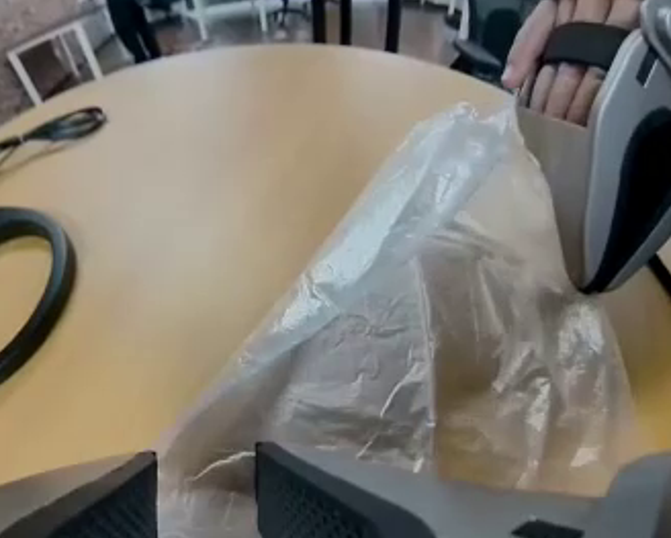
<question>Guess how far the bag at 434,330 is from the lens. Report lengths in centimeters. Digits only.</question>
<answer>15.5</answer>
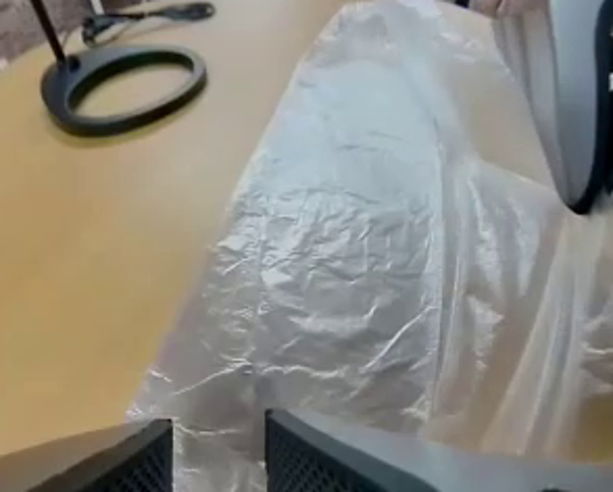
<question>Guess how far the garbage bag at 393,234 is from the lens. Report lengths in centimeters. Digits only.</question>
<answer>16.0</answer>
